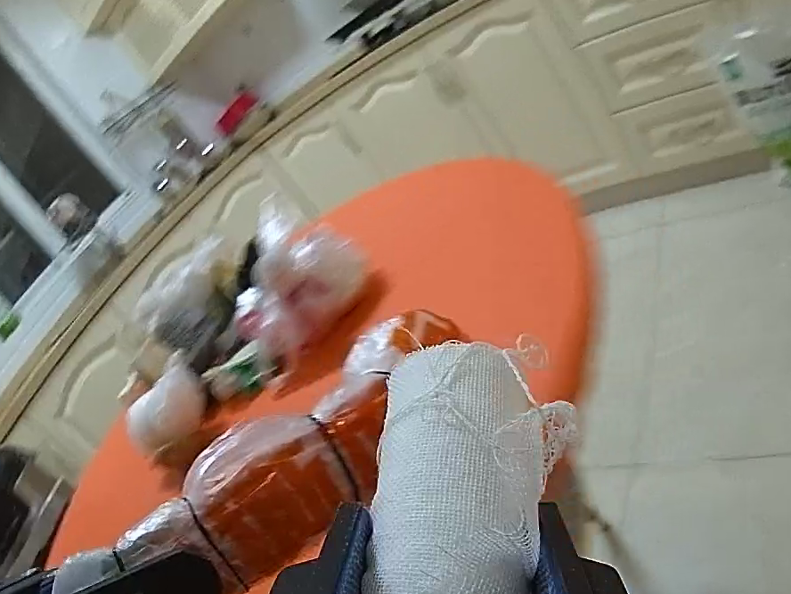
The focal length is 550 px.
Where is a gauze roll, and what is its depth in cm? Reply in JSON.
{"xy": [458, 513], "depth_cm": 11.0}
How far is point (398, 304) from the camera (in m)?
0.34
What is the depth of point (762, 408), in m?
0.90
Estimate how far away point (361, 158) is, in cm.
179.1
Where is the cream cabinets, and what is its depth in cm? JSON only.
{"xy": [538, 67], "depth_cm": 133.9}
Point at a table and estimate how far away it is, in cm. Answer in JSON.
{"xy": [493, 236], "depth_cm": 33.5}
